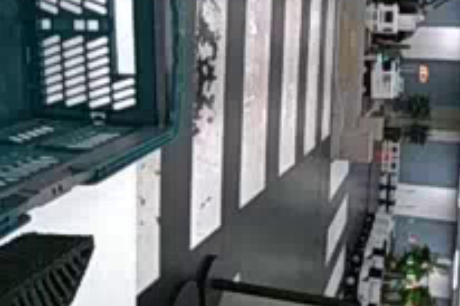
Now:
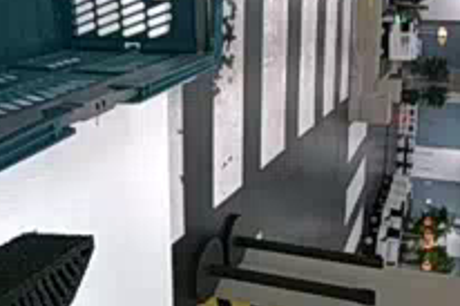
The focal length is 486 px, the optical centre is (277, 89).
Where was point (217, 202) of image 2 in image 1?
[194, 243]
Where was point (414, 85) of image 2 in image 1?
[396, 123]
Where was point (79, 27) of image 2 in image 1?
[48, 97]
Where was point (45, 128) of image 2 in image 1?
[1, 220]
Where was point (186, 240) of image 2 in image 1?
[161, 284]
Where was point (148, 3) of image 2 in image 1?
[113, 78]
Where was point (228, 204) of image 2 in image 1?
[205, 245]
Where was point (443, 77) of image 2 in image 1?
[425, 114]
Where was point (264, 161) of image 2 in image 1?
[243, 201]
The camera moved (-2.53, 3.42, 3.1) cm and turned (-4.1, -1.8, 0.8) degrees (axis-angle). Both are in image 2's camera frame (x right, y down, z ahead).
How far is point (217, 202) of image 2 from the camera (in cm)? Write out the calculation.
Match in image 1: (194, 243)
Lens distortion: small
Without the rotation = (194, 243) rotated by (4.1, 1.8, -0.8) degrees = (213, 206)
Parallax in x = 213 - 217 = -4 px, too small to triangulate
Depth by eye ~ 268.6 cm
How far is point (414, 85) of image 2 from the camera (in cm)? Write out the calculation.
Match in image 1: (396, 123)
Lens distortion: small
Without the rotation = (396, 123) rotated by (4.1, 1.8, -0.8) degrees = (412, 87)
Parallax in x = 412 - 414 = -2 px, too small to triangulate
Depth by eye ~ 1385.2 cm
